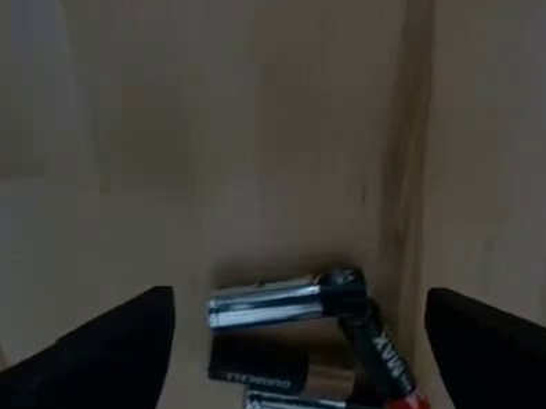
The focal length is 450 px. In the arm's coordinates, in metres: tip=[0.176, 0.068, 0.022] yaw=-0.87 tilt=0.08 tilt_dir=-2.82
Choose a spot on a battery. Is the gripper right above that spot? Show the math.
Battery: pixel (261, 304)
Spot straight below the gripper: (295, 247)
Error right in the image ≈ -0.010 m
Error up in the image ≈ -0.014 m
Image right, in the arm's axes = (cos(yaw), sin(yaw)) = (cos(-0.87), sin(-0.87)) = (0.645, -0.764)
Image up, in the arm's axes = (-sin(yaw), cos(yaw)) = (0.764, 0.645)
Move = error right × image right + error up × image up = -0.010 × (0.645, -0.764) + (-0.014) × (0.764, 0.645) = (-0.017, -0.001) m
Target = tip + move = (0.176, 0.068) + (-0.017, -0.001) = (0.159, 0.067) m
Length of the move = √((-0.017)² + (-0.001)²) = 0.017 m
Lined up (within 0.02 m)? 0.017 < 0.02, so yes
